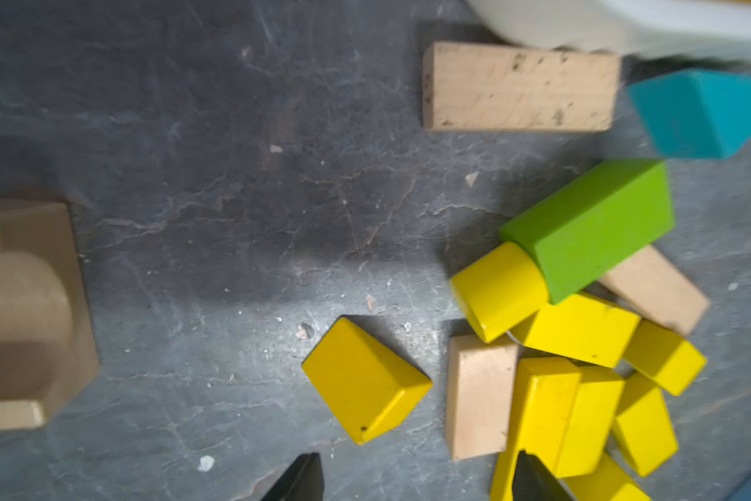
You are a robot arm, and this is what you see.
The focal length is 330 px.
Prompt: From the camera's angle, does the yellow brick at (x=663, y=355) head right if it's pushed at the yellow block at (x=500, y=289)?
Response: No

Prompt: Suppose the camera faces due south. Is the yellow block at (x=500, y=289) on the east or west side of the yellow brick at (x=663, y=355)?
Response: East

